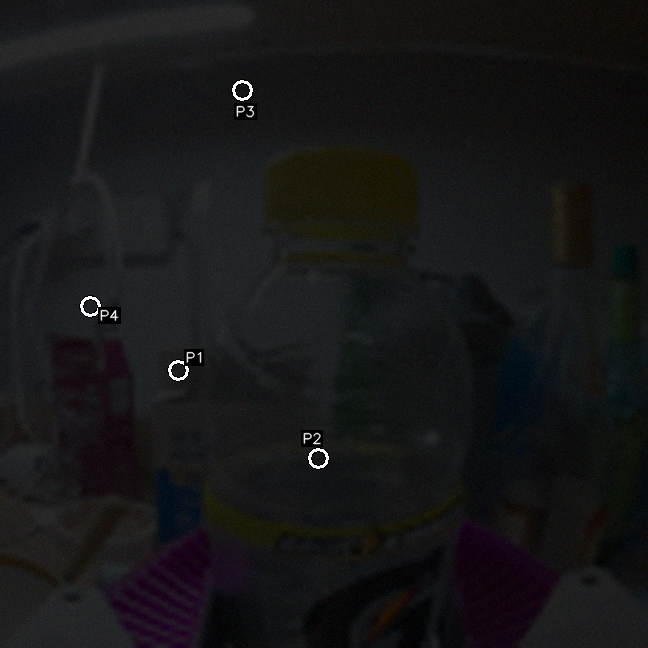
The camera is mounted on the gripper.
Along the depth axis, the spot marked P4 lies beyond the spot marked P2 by 22.3 in.
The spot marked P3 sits 24.1 in from the camera.
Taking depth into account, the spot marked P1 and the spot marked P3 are 16.2 in apart.
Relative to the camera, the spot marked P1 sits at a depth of 14.9 in.
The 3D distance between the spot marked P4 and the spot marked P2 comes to 25.7 in.
